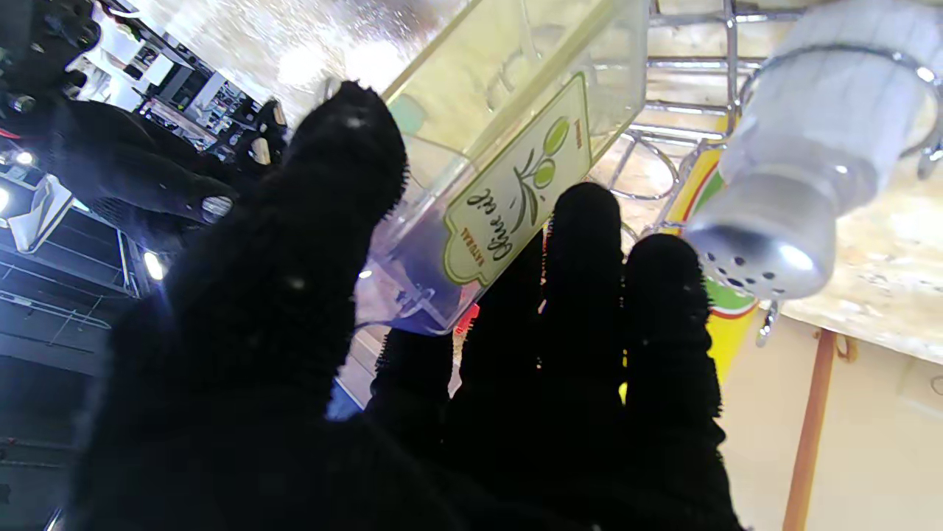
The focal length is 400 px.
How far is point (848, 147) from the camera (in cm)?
10.0
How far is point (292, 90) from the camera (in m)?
0.53
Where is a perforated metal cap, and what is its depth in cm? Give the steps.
Position in the image: (761, 231)
Endpoints: (758, 297), (762, 174)
Span in pixels = √((762 − 758)² + (297 − 174)²) = 123 px
True span ≈ 3.4 cm
Depth = focal length × true span ÷ span in pixels = 400 × 3.4 ÷ 123 = 11.1 cm
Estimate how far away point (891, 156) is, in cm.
9.9
